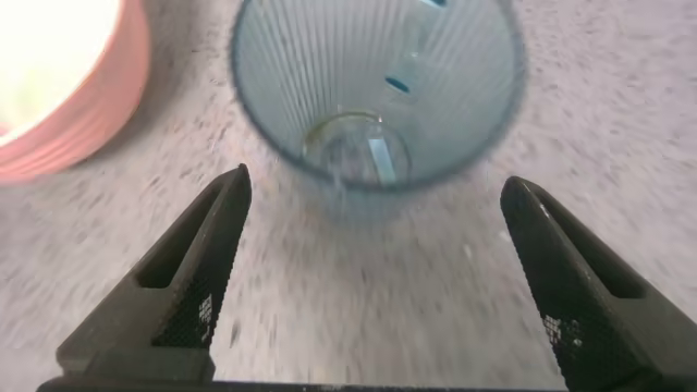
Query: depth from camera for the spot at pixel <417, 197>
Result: 8.0 in from the camera.
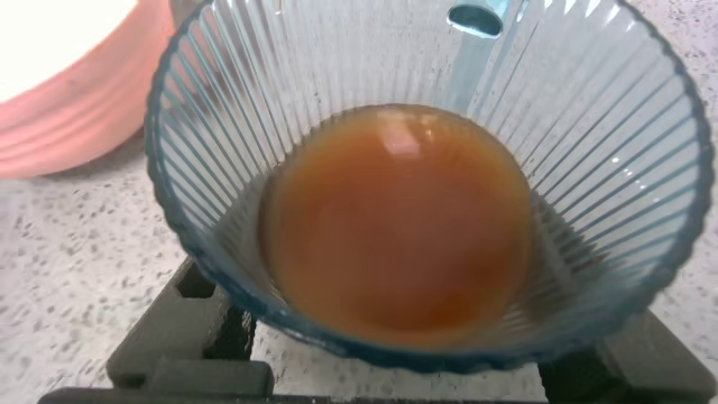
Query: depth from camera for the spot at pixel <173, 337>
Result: 3.1 in from the camera.
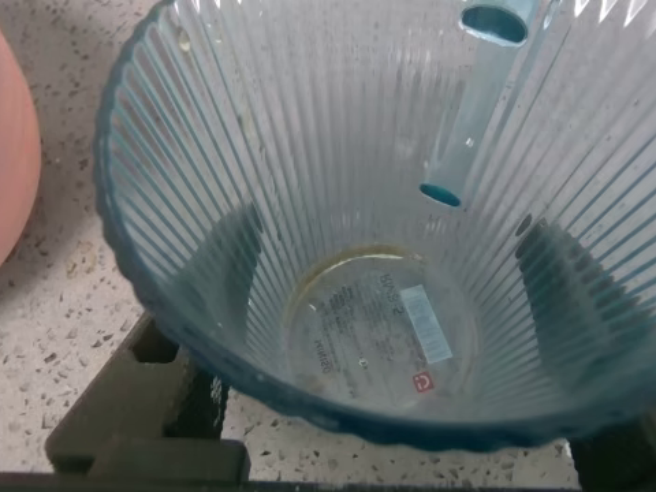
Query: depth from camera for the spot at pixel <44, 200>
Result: 6.9 in from the camera.
